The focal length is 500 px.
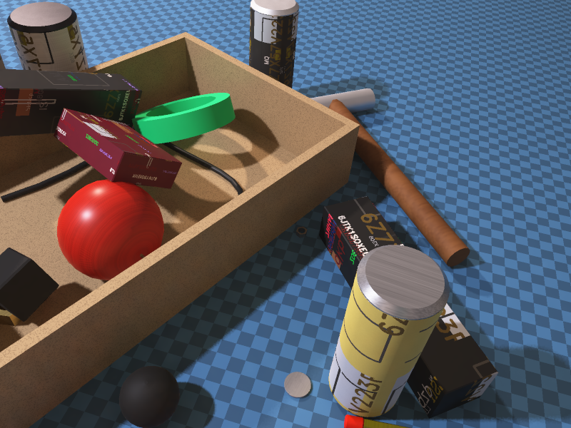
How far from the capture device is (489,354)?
405mm

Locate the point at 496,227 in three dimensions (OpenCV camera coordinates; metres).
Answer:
(0.214, 0.014, 0.509)

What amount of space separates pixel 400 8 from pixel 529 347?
2.188 ft

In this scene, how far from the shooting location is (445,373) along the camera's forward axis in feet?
1.134

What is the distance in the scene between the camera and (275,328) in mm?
408

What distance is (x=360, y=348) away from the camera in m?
0.304

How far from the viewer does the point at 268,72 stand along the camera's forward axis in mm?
572

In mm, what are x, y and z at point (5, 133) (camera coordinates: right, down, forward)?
(-236, -68, 422)

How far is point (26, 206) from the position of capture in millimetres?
481

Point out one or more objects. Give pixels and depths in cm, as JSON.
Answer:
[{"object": "box", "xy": [116, 150], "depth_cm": 39.5}, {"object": "ball", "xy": [149, 396], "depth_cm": 32.2}, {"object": "coin", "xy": [297, 384], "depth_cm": 37.3}]

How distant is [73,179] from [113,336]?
0.217 meters

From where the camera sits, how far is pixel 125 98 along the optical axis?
0.500 meters

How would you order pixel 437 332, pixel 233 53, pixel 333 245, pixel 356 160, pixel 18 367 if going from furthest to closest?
pixel 233 53, pixel 356 160, pixel 333 245, pixel 437 332, pixel 18 367

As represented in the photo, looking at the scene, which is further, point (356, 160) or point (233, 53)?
point (233, 53)

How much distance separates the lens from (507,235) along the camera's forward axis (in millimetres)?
502

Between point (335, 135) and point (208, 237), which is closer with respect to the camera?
point (208, 237)

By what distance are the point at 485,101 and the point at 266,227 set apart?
40.4cm

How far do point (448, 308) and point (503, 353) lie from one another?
0.069 m
